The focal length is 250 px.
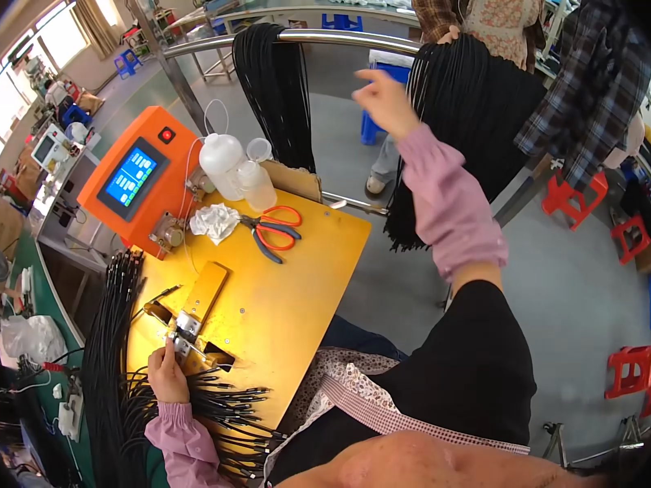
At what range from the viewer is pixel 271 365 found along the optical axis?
0.35 metres

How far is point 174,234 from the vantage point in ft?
1.34

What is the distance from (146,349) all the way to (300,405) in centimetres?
33.3

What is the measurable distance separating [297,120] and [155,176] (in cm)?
51.4

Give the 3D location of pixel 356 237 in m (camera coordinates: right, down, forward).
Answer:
(0.053, -0.010, 0.426)

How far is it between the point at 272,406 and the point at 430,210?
363 millimetres

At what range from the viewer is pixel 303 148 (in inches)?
32.17

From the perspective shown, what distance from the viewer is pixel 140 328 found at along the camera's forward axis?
0.39 meters

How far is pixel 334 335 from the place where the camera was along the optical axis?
60.5cm

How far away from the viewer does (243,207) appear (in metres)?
0.47

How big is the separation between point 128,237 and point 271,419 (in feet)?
1.29

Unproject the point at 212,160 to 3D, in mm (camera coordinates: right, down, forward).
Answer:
(-191, -141, 375)

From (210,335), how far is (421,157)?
41.9cm

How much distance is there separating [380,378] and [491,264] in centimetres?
21.6

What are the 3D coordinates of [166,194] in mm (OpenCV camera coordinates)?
(-299, -93, 398)

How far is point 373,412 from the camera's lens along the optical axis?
20.1cm

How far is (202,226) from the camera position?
0.45m

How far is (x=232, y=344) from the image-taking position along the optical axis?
369mm
